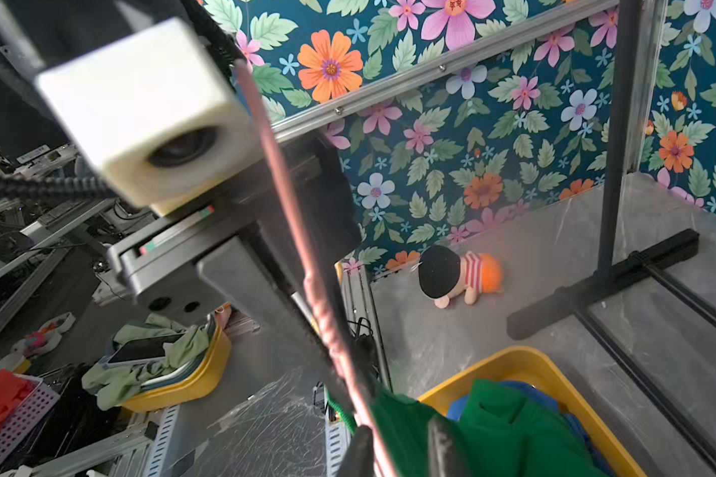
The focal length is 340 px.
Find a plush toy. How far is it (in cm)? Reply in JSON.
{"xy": [451, 274], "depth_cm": 70.5}
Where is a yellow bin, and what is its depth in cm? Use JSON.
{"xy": [202, 381], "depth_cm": 73.2}
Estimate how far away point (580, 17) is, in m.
0.66
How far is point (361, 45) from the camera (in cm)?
62.0
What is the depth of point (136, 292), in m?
0.13
